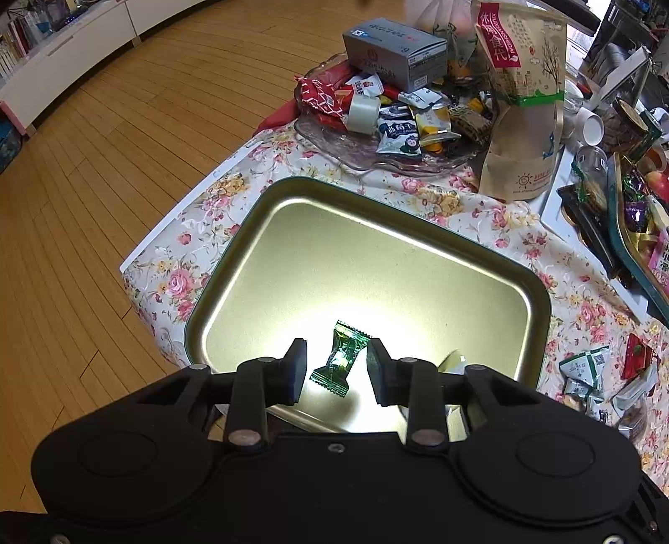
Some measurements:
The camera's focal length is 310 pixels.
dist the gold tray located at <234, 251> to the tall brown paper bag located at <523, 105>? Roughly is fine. It comes to 33 centimetres.
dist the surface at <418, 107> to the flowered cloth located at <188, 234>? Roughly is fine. It comes to 31 centimetres.
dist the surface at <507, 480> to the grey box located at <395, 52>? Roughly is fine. It comes to 40 centimetres.
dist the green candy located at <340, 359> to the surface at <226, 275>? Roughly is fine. It comes to 13 centimetres.
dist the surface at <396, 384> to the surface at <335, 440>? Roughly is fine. It comes to 4 centimetres.
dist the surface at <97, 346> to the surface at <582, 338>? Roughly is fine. It comes to 90 centimetres.
